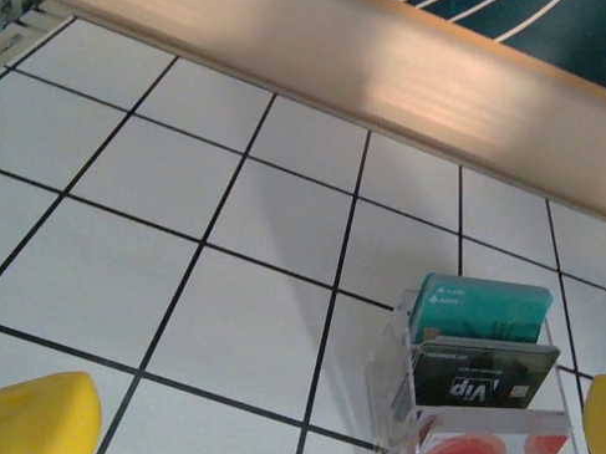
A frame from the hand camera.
The estimated depth of the point at 293,394 from the camera is 0.298m.
Along the camera's viewing axis, the point at 213,209 is 0.372m out.
The distance from the camera to the point at 222,50 is 0.505m.
The camera's distance to the point at 295,81 comes out to 0.512m.
The depth of the point at 340,319 is 0.341m.
